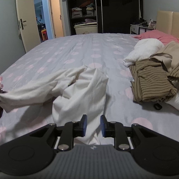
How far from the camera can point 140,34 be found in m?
1.112

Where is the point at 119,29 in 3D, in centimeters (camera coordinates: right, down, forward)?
(68.3, -140.2, 204.8)

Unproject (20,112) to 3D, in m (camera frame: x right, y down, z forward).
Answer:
(-0.275, 0.090, 0.336)

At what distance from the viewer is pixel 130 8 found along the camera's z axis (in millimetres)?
1683

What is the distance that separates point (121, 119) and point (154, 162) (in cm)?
26.9

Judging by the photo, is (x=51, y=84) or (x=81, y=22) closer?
(x=51, y=84)

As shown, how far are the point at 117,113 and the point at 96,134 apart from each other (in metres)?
0.106

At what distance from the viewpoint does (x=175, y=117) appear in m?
0.258

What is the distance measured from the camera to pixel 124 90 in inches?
15.31

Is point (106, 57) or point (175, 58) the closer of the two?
point (175, 58)

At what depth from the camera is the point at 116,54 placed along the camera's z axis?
2.268 feet

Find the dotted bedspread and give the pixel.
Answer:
[82, 55]

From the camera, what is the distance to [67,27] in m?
2.121

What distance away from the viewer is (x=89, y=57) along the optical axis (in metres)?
0.671

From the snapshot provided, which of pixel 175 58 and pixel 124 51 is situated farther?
pixel 124 51

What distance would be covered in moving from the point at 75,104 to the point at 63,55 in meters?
0.643

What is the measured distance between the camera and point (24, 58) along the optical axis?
0.911m
